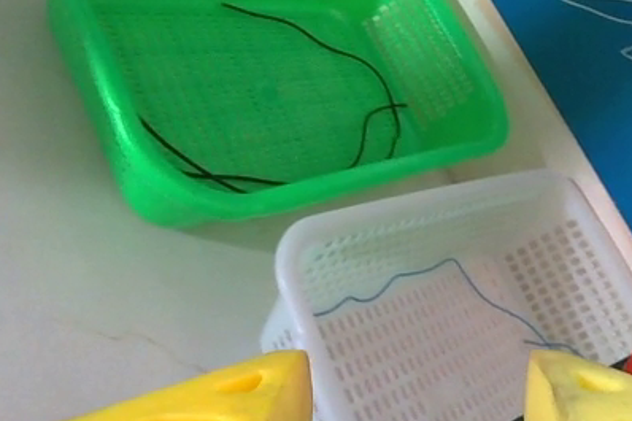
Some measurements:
Question: Going 200 mm along the direction the fingers point: short of the green basket @ 208,96 still? Return a boolean.
Answer: true

Question: Horizontal alignment with the green basket @ 208,96 requires moving which way, left or right?
Answer: left

Question: Find the distance between the white basket @ 420,297 and the camera. Report lengths in millimeters. Just the number.
Answer: 522

